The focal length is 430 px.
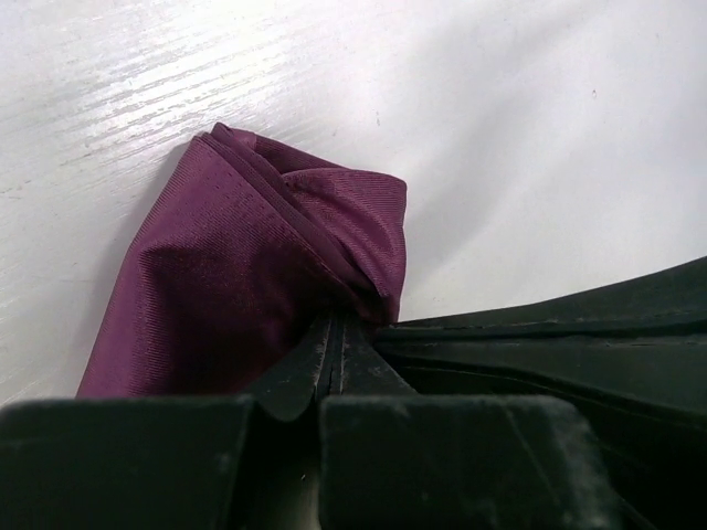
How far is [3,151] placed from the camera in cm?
9.9

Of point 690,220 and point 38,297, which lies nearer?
point 38,297

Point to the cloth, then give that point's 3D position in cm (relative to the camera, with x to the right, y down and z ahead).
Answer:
(255, 276), at (-2.8, 0.1, 12.0)

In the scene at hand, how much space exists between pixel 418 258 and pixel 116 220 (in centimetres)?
11.4

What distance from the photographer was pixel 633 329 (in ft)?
0.27

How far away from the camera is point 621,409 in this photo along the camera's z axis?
0.07 meters

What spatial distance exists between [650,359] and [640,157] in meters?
0.29

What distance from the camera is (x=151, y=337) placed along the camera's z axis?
4.40 inches

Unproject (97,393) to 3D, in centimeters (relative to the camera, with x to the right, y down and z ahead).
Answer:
(-6.7, 3.2, 11.1)

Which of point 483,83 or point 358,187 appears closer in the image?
point 358,187

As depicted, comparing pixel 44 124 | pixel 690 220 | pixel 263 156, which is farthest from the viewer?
pixel 690 220

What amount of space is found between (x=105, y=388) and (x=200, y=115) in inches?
3.10

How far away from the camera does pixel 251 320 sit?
4.91 inches

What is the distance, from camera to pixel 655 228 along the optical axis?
1.109 ft

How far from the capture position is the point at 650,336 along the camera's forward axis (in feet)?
0.26

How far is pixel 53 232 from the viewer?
10.7 centimetres

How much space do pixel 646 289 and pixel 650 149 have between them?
286 mm

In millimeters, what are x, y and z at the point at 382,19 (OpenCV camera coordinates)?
(9, -91, 155)
